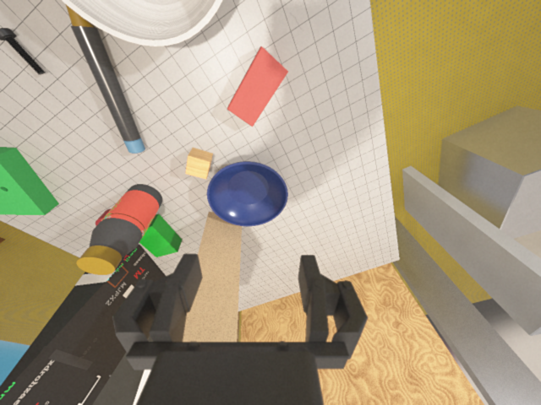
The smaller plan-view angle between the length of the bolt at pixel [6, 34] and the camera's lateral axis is 71°.
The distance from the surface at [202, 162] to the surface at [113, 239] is 117 millimeters.
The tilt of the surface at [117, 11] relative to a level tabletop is 55°.
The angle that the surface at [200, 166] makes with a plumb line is 90°.
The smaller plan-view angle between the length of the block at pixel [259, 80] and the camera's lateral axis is 54°.
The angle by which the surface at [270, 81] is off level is 0°.
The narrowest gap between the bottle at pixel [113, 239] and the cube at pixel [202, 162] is 65 millimeters.
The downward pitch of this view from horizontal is 51°.
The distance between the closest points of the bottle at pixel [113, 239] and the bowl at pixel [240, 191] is 70 millimeters.
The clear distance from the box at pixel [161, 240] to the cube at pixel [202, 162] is 103 millimeters.
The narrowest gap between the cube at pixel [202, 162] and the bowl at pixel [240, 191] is 5 millimeters.
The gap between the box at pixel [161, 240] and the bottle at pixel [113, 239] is 11 millimeters.
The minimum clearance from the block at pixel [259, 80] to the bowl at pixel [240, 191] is 37 millimeters.
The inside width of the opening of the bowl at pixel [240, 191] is 99 millimeters.
